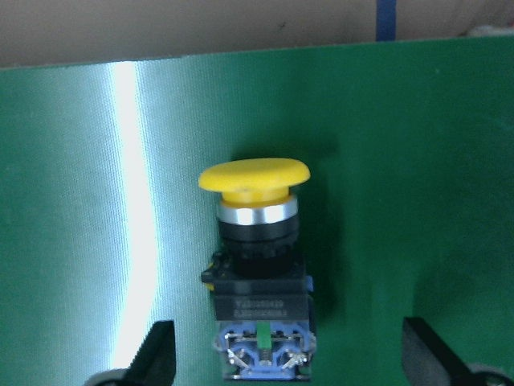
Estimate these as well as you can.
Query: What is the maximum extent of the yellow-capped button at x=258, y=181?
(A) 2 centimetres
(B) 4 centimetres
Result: B
